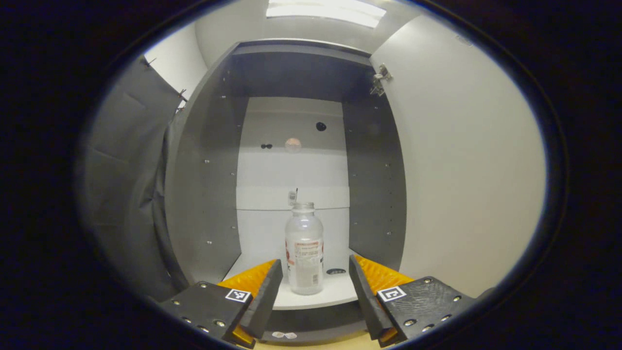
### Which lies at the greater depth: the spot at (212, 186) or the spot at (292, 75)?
the spot at (292, 75)

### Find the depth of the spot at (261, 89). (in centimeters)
46.4 cm

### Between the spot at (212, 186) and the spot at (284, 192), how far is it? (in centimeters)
24.5 cm

